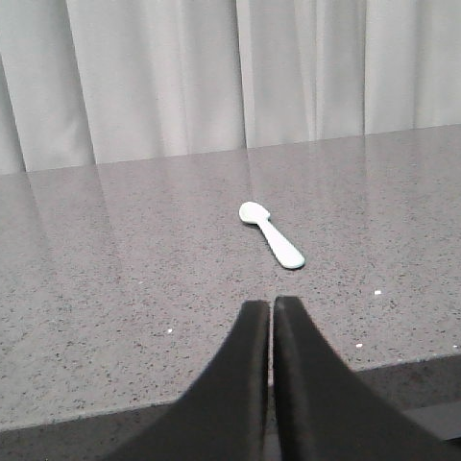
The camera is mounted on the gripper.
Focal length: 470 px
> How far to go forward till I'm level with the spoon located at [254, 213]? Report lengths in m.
0.39 m
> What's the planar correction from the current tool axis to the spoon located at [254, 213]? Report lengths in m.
left 0.01 m / down 0.13 m
